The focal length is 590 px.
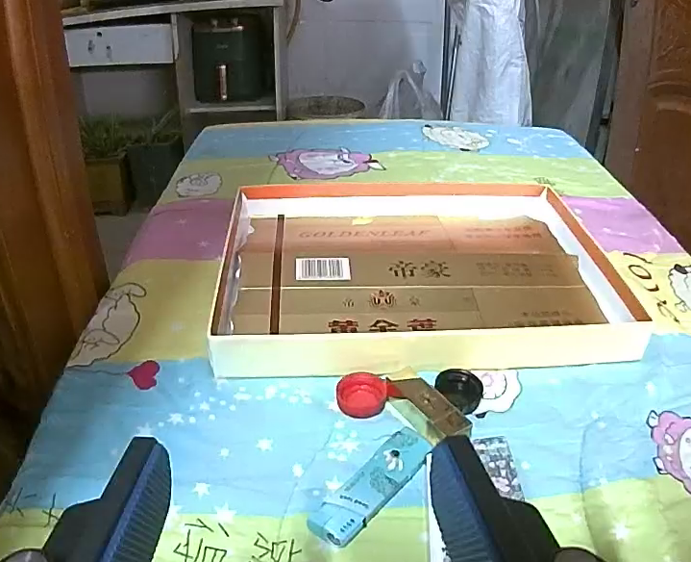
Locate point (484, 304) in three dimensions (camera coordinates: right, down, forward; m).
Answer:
(0.103, 0.017, 0.430)

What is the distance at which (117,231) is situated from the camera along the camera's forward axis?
1.881 meters

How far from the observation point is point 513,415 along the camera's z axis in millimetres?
337

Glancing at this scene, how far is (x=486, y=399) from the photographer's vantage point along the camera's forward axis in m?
0.349

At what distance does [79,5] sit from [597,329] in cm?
184.9

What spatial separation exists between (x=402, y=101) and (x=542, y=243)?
1.117 meters

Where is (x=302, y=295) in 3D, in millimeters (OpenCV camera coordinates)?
(-31, 11, 429)

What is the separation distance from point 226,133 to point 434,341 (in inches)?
21.11

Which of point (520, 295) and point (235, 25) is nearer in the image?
point (520, 295)

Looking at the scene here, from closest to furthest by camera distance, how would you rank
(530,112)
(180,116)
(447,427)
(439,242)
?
1. (447,427)
2. (439,242)
3. (530,112)
4. (180,116)

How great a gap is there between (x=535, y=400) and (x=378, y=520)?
0.131 metres

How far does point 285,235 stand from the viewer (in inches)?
20.38

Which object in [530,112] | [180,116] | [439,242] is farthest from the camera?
[180,116]

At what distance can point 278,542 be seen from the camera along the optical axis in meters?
0.262

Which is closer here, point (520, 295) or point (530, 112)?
point (520, 295)

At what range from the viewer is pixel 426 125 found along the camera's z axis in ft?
2.655

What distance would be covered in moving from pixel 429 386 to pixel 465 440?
227mm

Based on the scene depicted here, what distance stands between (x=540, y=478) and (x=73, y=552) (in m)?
0.273

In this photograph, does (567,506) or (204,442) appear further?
(204,442)

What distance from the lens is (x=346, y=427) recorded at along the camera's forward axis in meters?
0.329

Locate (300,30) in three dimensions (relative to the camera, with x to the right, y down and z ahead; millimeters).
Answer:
(-159, -948, 2092)

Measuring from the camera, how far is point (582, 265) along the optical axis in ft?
1.551

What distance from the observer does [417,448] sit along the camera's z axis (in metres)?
0.306
